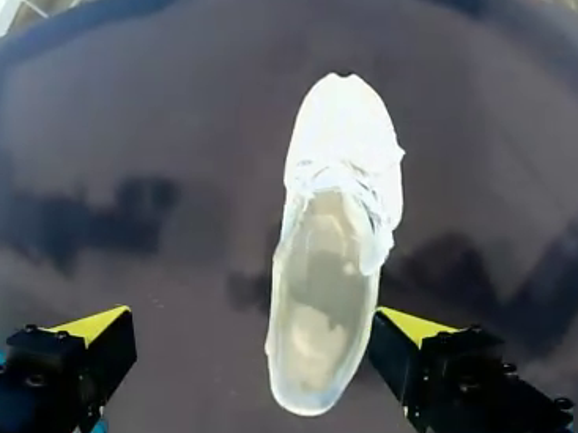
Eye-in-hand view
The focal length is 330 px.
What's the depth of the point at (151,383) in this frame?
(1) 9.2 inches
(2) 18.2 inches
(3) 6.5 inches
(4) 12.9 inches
(4)
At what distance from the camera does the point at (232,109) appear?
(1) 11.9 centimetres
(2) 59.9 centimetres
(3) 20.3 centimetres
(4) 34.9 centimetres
(4)
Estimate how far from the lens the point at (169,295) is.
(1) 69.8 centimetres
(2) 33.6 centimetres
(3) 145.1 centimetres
(2)
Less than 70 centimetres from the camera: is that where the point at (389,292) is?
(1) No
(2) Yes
(2)
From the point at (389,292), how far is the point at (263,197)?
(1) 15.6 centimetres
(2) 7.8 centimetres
(1)
